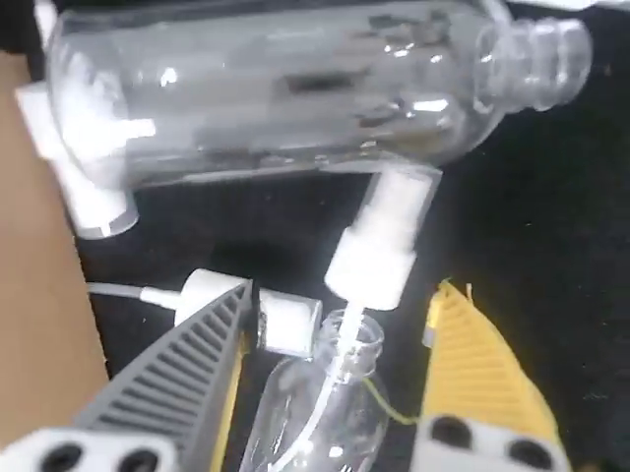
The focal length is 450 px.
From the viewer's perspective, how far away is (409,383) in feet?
0.564

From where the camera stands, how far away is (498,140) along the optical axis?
0.135m

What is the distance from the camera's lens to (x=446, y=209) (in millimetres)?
147

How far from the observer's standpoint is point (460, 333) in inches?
4.49

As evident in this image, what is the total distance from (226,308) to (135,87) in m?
0.058

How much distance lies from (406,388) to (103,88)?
0.477 feet

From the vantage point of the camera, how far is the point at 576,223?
144mm

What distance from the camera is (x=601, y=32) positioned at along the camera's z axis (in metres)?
0.123

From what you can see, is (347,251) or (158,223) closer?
(347,251)

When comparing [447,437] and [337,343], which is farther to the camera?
[337,343]

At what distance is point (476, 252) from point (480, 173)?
0.091ft

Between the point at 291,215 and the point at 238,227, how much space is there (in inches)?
0.78

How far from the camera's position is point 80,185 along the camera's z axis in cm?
12.0

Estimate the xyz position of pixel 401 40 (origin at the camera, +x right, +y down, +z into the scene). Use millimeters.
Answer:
(22, -43, 103)

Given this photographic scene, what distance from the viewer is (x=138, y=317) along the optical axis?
169 mm

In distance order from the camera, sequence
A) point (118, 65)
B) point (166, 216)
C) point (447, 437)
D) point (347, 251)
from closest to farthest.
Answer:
point (447, 437), point (118, 65), point (347, 251), point (166, 216)

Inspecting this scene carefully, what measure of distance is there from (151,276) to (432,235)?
0.102m

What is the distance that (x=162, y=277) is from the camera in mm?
166

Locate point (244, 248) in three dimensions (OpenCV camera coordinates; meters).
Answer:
(-0.021, 0.007, 0.161)

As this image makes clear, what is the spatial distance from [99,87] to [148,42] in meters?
0.015

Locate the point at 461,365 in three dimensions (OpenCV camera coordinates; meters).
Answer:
(0.036, 0.031, 0.102)

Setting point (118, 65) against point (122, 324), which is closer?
point (118, 65)

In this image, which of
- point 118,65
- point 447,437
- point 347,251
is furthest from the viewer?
point 347,251
